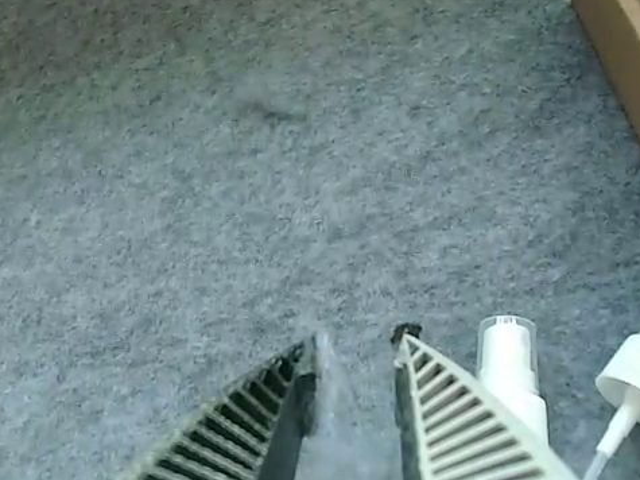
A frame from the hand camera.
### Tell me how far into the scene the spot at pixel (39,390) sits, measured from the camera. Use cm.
I'd estimate 24.6cm.

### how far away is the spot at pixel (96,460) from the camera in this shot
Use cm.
Approximately 22.2cm.

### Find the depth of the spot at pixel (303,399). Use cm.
Roughly 12.2cm.

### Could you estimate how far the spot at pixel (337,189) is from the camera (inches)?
The spot at pixel (337,189) sits about 9.9in away.

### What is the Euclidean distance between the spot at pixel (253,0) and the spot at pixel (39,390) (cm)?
That's roughly 22.2cm.

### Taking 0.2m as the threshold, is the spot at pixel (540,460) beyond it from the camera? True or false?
false

